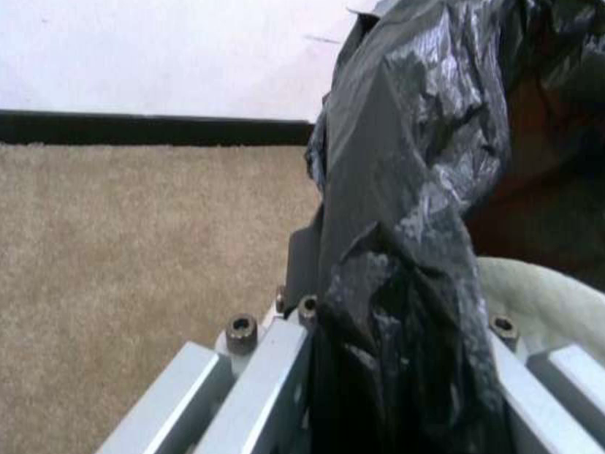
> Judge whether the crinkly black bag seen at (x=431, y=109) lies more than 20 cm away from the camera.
No
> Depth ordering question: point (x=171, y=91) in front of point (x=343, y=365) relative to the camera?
No
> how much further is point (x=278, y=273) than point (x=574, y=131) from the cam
44.5 cm
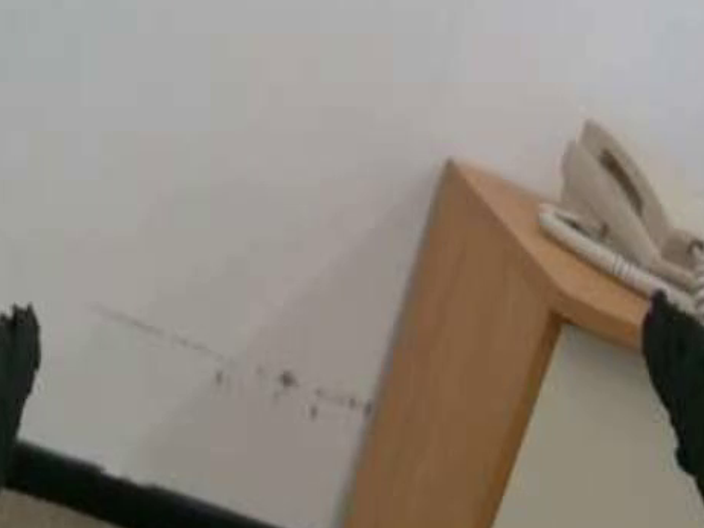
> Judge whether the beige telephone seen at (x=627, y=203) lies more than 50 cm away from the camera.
Yes
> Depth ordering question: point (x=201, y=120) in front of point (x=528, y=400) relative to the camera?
No
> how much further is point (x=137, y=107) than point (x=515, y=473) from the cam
22.5 cm
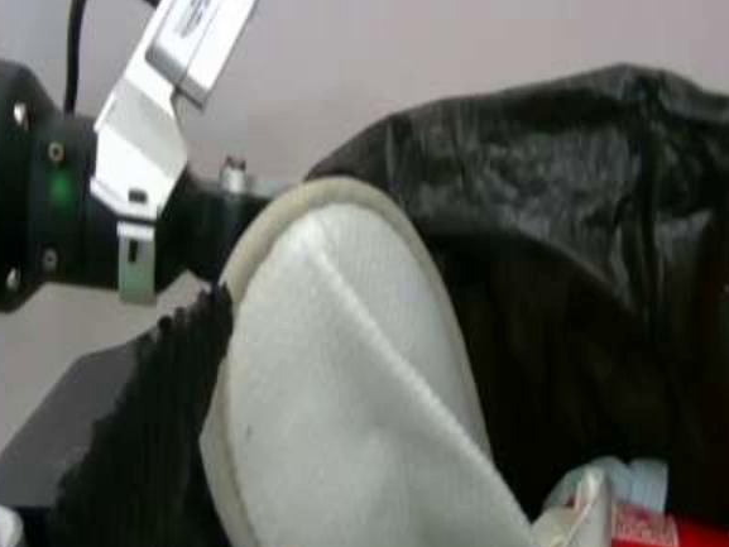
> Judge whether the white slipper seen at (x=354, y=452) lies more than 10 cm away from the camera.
Yes
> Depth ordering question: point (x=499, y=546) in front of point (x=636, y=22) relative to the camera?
Yes
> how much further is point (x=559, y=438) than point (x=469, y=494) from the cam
6.8 cm
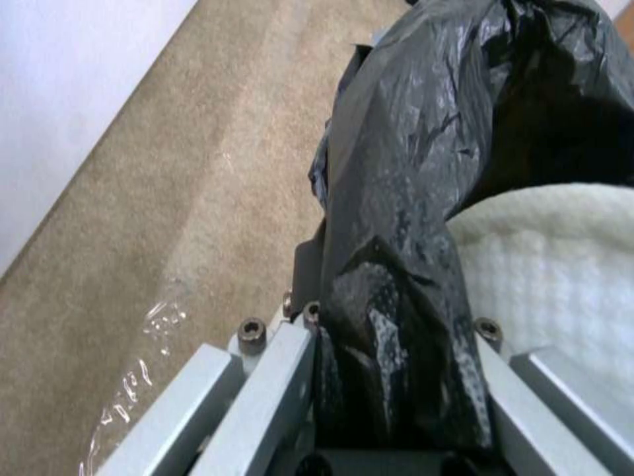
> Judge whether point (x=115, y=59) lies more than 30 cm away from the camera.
Yes
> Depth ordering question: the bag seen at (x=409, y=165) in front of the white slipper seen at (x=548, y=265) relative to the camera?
Yes
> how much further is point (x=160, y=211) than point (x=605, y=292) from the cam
34.3 cm
